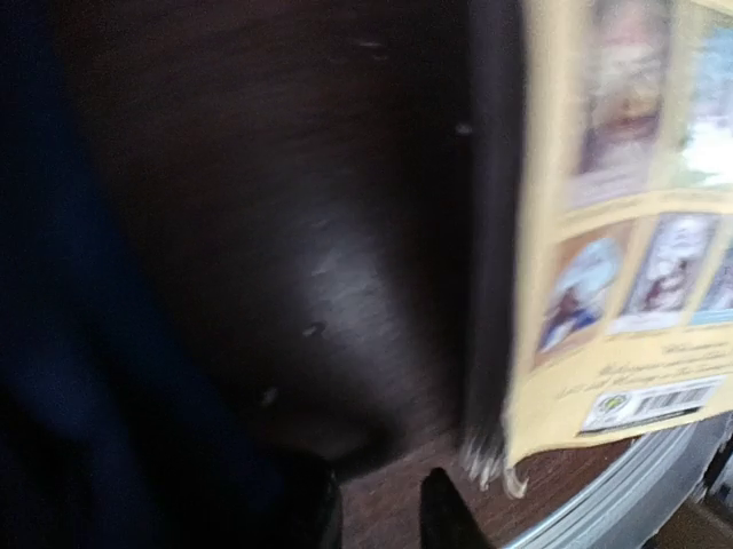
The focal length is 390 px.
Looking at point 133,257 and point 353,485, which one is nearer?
point 133,257

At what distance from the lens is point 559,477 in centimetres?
15.8

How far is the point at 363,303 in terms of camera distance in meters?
0.082

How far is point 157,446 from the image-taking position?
68mm

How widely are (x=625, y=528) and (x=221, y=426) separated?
0.445 m

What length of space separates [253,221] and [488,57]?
6.2cm

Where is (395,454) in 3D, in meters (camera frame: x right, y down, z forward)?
(0.006, 0.048, 0.102)

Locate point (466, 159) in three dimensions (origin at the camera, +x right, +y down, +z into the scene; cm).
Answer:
(2.0, -2.8, 8.1)

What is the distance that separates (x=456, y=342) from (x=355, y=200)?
0.046 meters

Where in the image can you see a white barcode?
[653,403]

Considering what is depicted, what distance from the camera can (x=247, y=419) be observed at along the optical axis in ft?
0.262

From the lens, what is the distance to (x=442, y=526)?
6.2 centimetres

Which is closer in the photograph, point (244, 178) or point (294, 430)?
point (244, 178)

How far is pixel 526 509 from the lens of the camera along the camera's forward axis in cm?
15.6

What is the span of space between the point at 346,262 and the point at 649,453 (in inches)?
11.53

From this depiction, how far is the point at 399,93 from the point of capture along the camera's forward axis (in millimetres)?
70

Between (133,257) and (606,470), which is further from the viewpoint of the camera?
(606,470)

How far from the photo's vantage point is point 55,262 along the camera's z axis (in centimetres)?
5.0
